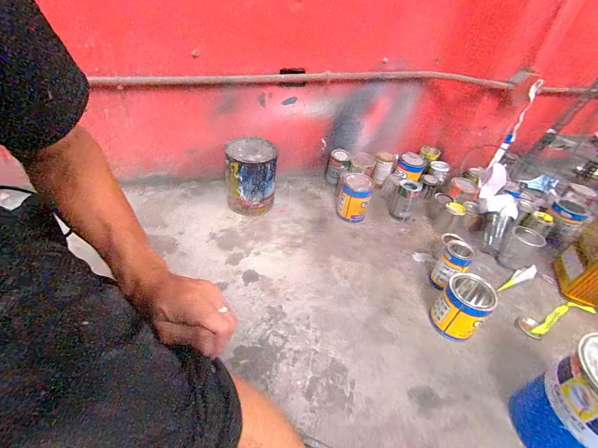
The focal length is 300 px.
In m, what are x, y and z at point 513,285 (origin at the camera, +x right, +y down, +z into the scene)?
(0.610, 0.176, 0.851)

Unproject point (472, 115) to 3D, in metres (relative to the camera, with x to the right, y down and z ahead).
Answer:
(0.632, -0.398, 1.093)

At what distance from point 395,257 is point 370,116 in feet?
1.817

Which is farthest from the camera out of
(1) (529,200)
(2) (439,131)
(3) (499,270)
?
(2) (439,131)

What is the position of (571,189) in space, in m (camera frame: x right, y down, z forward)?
(1.039, -0.132, 1.144)

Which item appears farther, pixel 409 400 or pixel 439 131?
pixel 439 131

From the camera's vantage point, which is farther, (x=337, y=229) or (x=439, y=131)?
(x=439, y=131)

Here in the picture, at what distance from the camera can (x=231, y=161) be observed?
0.882 m

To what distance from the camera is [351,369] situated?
642 mm

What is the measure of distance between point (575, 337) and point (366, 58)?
3.176ft

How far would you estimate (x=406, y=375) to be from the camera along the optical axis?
0.638 meters

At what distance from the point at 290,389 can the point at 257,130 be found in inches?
29.70

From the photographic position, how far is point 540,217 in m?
0.973

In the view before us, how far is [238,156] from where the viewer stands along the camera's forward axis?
2.923ft

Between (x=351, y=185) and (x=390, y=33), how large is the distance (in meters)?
0.478

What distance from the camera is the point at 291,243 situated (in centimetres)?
92.6

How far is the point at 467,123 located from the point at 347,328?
35.64 inches

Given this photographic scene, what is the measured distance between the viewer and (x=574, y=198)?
1.119 meters

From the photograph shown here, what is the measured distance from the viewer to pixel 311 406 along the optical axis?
0.579m

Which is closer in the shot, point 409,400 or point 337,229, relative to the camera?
point 409,400

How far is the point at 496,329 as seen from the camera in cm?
74.7

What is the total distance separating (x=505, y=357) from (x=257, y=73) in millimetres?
987

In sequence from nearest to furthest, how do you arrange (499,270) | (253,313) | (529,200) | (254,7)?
(253,313) → (254,7) → (499,270) → (529,200)
